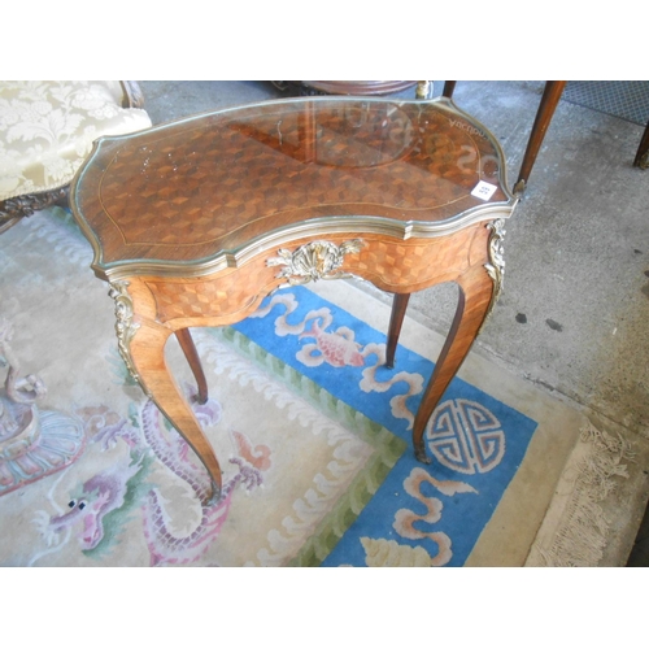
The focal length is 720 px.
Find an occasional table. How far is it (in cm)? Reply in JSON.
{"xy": [292, 225], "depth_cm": 100.7}
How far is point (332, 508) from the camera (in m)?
1.405
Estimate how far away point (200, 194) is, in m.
1.061
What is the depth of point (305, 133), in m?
1.156
